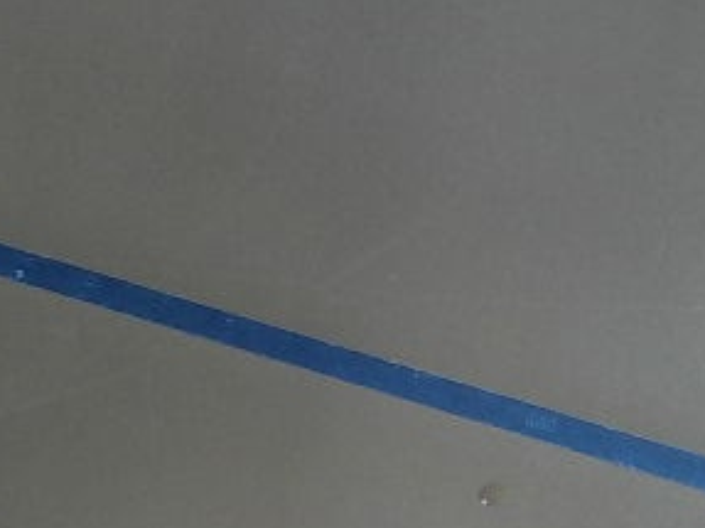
distance from camera to the spot at pixel x=92, y=246, in centimetres? Reply in plain English.
Looking through the camera, the spot at pixel x=92, y=246 is about 35.3 cm away.
Along the viewing direction, how far away is the spot at pixel x=485, y=65, in centimetres? Reply in plain English.
The camera sees the spot at pixel x=485, y=65 at a depth of 35.3 cm.
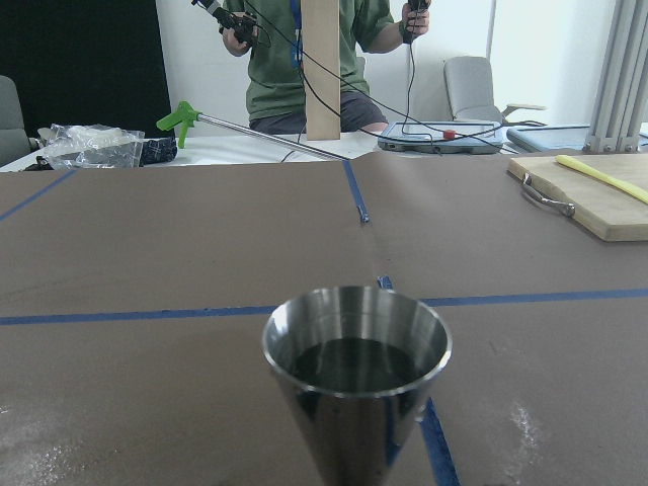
distance from camera to the spot at pixel x=17, y=403, in centimetres? Reply in plain English.
Looking through the camera, the spot at pixel x=17, y=403 is about 26.2 cm away.
Along the viewing direction, how far away is the spot at pixel x=484, y=257, in centimetres? Reply in plain English.
The camera sees the spot at pixel x=484, y=257 at a depth of 40.8 cm.
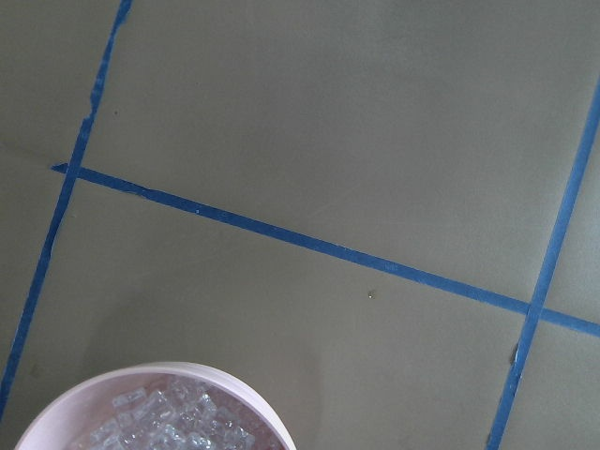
distance from camera to the spot at pixel x=534, y=74, in centimetres? Reply in plain English.
Looking through the camera, the spot at pixel x=534, y=74 is about 35.5 cm away.
Along the viewing direction, how far away is the spot at pixel x=157, y=173, in centimetres? Reply in plain English.
The camera sees the spot at pixel x=157, y=173 at a depth of 36.6 cm.
